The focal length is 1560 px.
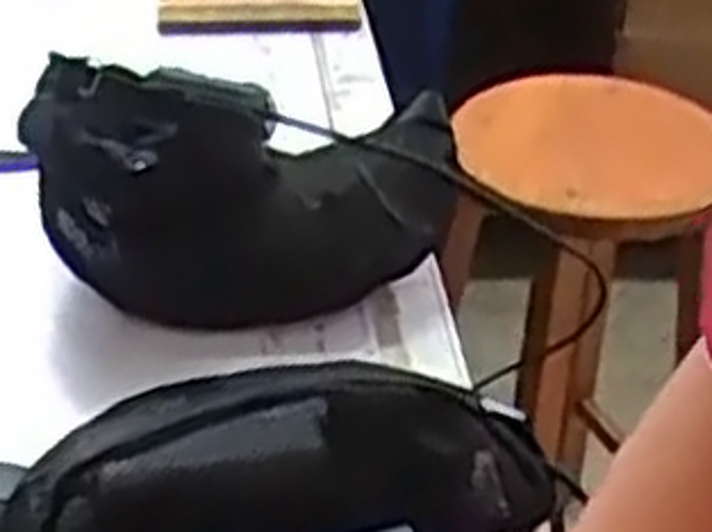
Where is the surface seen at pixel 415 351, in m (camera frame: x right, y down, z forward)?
(0.037, 0.054, 1.004)

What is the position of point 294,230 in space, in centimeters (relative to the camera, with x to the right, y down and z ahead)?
(-4.1, -2.3, 103.5)

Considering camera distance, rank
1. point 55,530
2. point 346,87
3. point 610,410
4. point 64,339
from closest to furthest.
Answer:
point 55,530
point 64,339
point 346,87
point 610,410

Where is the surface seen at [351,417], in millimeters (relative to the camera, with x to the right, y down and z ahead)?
(-3, 82, 853)

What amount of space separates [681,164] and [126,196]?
695 millimetres

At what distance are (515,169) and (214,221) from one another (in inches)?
22.65

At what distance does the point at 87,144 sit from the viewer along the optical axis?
1.019 m

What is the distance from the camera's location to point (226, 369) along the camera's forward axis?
0.951 m

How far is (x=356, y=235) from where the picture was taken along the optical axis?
1.039 meters

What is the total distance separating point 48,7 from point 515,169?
1.572 feet

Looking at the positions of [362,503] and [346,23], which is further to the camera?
[346,23]

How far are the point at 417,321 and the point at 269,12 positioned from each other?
46.8cm

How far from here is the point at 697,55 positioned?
6.731 feet

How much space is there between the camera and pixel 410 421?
868 millimetres

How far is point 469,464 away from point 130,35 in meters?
0.755

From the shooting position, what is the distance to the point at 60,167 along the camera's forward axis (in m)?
1.024

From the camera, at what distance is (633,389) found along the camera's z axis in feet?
7.675

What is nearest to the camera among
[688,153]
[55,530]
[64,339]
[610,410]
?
[55,530]

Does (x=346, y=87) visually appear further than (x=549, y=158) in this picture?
No

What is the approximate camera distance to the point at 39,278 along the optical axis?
1.191 meters

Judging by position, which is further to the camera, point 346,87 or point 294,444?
point 346,87

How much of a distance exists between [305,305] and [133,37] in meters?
0.565

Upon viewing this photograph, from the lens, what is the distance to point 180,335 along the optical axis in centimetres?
100.0
